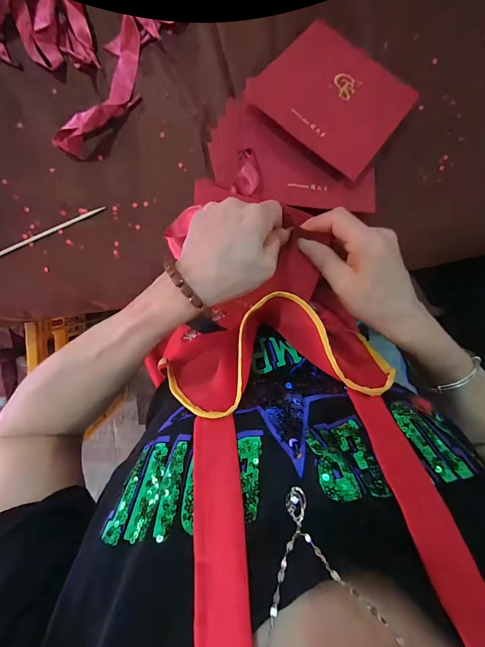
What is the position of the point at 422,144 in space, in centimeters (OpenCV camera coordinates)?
(21.0, -20.9, 33.6)

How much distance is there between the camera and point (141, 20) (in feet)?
1.008

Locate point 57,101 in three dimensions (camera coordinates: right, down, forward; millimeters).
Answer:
(-209, -251, 325)

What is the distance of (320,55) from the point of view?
304mm

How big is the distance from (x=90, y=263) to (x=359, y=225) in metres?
0.300

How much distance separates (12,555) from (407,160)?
1.596 ft

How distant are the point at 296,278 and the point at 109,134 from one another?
0.882 ft

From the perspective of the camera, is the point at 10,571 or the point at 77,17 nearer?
the point at 10,571

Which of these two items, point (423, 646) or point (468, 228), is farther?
point (468, 228)

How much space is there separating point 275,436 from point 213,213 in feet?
0.540

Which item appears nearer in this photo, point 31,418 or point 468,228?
point 31,418

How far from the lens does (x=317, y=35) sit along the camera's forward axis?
30.9 cm

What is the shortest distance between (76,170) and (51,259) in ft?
0.352

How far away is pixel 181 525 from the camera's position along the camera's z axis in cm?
14.2

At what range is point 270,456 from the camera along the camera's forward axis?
164 millimetres

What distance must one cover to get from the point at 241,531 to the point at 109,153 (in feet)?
1.265

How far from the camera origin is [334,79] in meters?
0.300

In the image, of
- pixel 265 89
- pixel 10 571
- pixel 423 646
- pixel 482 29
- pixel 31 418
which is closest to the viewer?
pixel 423 646

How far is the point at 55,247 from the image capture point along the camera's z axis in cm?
34.3

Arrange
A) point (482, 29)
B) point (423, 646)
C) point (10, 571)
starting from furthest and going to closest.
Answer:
point (482, 29) > point (10, 571) > point (423, 646)

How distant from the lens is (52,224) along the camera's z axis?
0.338 metres

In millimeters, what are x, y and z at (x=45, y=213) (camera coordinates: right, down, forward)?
(-230, -129, 335)

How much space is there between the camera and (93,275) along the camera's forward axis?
345 mm
